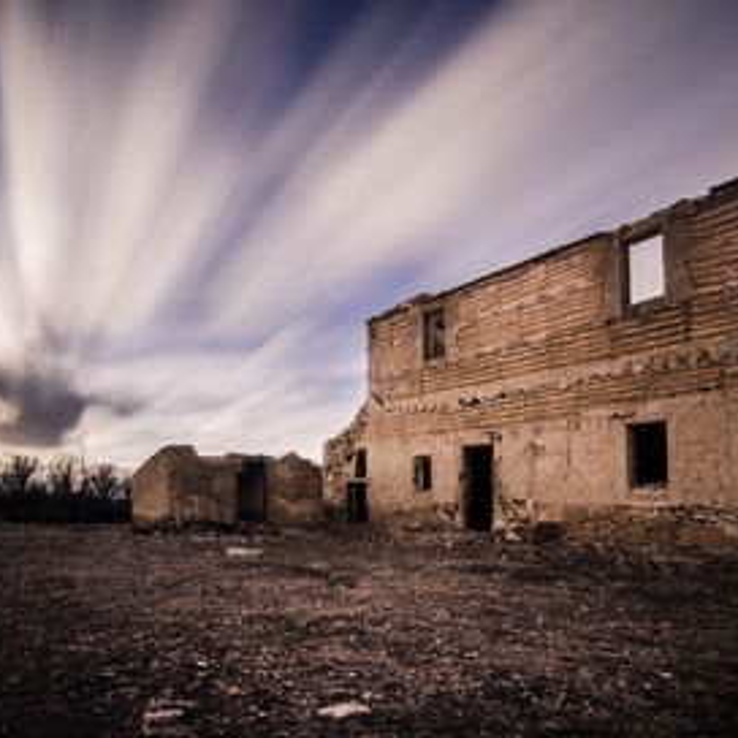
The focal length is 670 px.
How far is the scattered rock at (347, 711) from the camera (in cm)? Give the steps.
Edge pixels: (317, 714), (370, 706)
Physical size ≈ 28.1 cm
Apparent size = √((370 − 317)² + (714 − 706)²) = 54 px
Depth = focal length × physical size ÷ apparent size = 670 × 28.1 ÷ 54 = 348.6 cm
